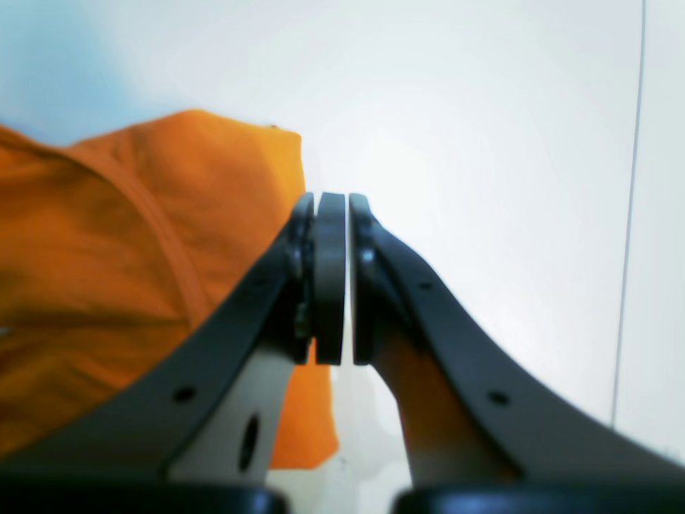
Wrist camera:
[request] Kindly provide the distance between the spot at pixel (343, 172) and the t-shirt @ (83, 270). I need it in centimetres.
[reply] Just about 13.3 cm.
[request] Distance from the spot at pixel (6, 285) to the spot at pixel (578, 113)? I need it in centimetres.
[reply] Straight line: 29.8 cm.
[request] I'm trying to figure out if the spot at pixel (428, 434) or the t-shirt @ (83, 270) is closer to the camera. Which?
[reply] The spot at pixel (428, 434), I think.
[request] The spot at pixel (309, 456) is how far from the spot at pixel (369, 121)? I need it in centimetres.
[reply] About 17.8 cm.
